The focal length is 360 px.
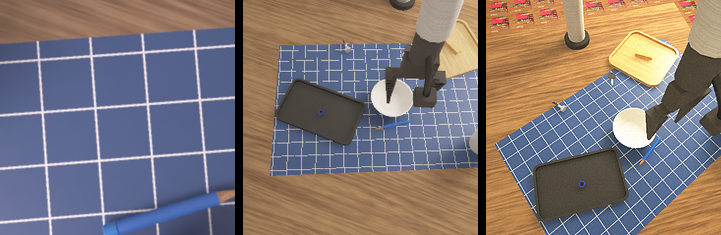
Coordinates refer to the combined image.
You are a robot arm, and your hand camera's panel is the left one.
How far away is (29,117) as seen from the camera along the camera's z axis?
0.867ft

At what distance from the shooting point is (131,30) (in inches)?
10.41

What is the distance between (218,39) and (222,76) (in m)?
0.027

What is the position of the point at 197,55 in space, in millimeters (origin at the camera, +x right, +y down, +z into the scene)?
(58, -45, 260)

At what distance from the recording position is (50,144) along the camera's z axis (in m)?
0.262

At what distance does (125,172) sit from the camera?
0.842 ft

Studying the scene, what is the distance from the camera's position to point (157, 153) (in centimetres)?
25.6

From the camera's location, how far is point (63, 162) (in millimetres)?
260

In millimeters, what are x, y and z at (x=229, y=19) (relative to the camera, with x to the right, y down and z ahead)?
(82, -72, 260)

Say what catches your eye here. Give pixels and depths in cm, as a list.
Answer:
- pen (167, 213): 24.3 cm

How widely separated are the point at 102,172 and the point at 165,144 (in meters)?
0.049

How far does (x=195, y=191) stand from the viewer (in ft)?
0.828

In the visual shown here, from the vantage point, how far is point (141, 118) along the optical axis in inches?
10.19
